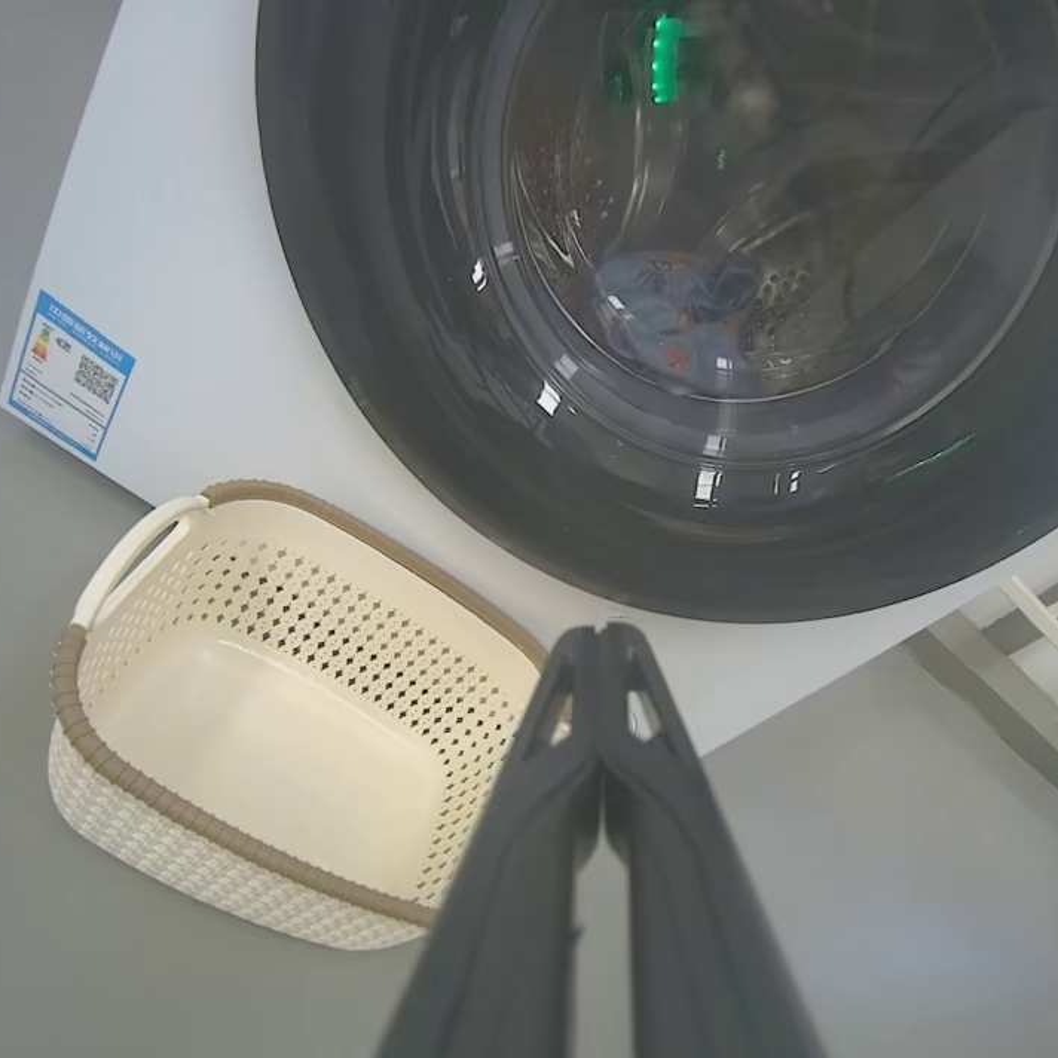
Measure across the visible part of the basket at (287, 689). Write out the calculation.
Real size ≈ 23.7 cm
Edge pixels: (195, 896), (361, 523)
Size in pixels = sqrt((361 - 195)^2 + (896 - 523)^2) = 408 px
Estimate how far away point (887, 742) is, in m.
1.178
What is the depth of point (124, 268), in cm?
42.1
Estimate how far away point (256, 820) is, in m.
0.467
